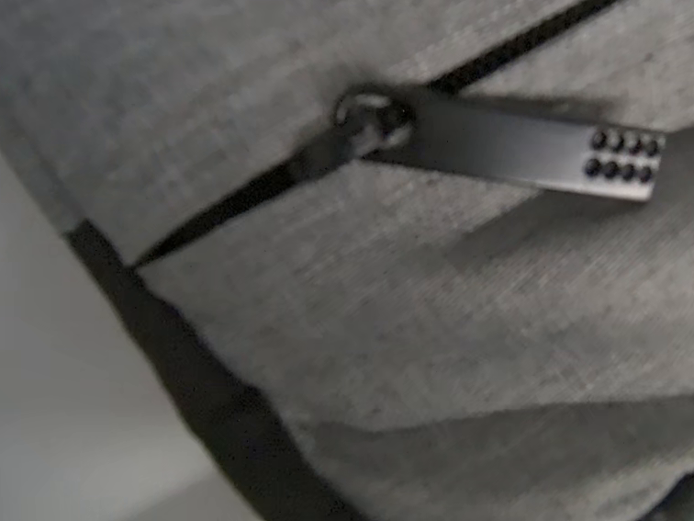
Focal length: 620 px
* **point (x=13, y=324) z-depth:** 0.112 meters
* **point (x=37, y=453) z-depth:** 0.117 meters
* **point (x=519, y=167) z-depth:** 0.075 meters
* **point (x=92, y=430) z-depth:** 0.118 meters
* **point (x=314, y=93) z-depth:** 0.075 meters
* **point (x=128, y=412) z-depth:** 0.118 meters
